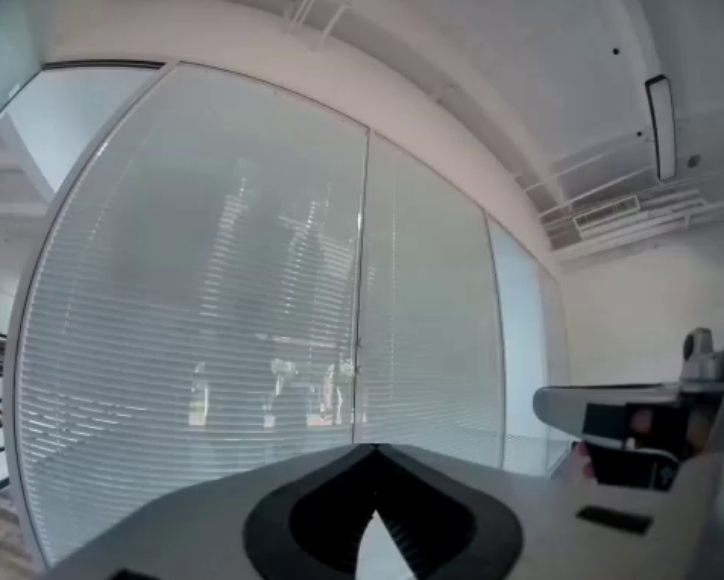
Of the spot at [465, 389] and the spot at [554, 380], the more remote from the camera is the spot at [554, 380].
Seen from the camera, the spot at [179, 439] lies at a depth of 0.5 meters.
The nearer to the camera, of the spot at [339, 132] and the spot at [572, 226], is the spot at [339, 132].
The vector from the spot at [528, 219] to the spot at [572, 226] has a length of 1.2 meters.
